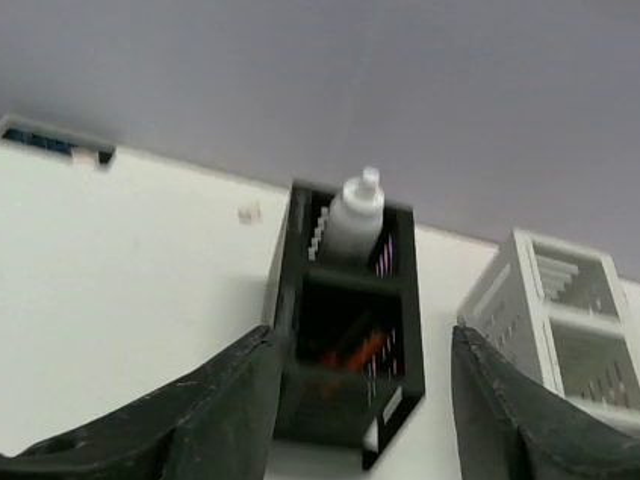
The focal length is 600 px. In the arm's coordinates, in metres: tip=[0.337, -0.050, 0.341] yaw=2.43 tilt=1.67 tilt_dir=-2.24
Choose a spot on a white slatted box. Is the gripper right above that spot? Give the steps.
White slatted box: at (566, 323)
Where the gripper would land: below the picture
Offset right in the picture ≈ 0.232 m
Offset up in the picture ≈ 0.227 m
Picture right, in the arm's axes = (cos(yaw), sin(yaw)) = (cos(2.43), sin(2.43)) = (-0.757, 0.653)
Picture up, in the arm's axes = (-sin(yaw), cos(yaw)) = (-0.653, -0.757)
Move = offset right * picture right + offset up * picture up = 0.232 * (-0.757, 0.653) + 0.227 * (-0.653, -0.757) = (-0.324, -0.020) m
Goal = tip + move = (0.337, -0.050) + (-0.324, -0.020) = (0.013, -0.070) m
Distance to move = sqrt((-0.324)^2 + (-0.020)^2) = 0.325 m
Lined up (within 0.02 m)? 0.325 >= 0.02, so no
